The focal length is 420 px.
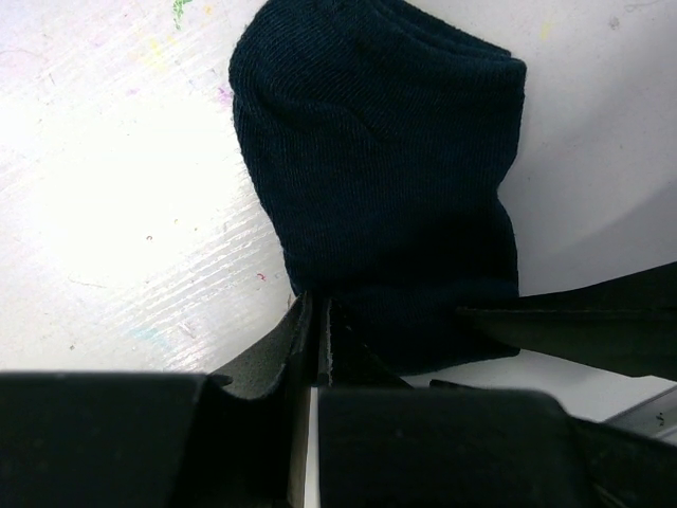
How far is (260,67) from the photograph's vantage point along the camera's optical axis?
0.127m

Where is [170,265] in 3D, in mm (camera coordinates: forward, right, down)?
(156, -63, 3)

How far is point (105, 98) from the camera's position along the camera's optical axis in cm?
14.3

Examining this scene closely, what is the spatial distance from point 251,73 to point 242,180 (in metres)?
0.037

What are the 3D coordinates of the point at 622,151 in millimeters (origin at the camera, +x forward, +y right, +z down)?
(147, 102, -38)

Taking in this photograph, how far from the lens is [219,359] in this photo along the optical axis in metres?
0.164

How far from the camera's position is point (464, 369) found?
16.6 centimetres

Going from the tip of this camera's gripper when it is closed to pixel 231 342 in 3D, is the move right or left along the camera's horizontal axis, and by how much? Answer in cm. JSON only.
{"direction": "left", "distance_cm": 3.6}

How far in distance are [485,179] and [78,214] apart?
0.146 m

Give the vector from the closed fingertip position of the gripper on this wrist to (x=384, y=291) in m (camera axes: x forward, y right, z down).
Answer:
(-0.001, 0.023, -0.005)

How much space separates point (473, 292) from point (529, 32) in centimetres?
9.0

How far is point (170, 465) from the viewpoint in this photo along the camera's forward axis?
1.23 inches

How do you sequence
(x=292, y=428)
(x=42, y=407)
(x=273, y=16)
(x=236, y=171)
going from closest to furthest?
(x=42, y=407) → (x=292, y=428) → (x=273, y=16) → (x=236, y=171)

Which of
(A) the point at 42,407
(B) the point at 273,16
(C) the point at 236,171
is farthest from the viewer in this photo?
(C) the point at 236,171

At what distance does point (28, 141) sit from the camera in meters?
0.145

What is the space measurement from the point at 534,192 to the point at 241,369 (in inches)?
4.83

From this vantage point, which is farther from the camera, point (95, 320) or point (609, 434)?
point (95, 320)

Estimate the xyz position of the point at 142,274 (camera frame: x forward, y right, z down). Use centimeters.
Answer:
(15.6, -7.4, 0.7)

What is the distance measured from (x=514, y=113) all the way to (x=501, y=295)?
0.205ft

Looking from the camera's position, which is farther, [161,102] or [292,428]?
[161,102]

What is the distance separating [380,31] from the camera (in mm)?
124

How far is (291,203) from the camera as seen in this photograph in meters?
0.140

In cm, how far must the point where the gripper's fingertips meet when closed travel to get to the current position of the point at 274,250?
2.7

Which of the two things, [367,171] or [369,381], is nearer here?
[369,381]

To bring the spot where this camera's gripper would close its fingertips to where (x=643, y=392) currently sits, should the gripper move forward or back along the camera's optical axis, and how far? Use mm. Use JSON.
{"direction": "forward", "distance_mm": 19}

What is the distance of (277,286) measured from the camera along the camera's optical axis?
158 mm
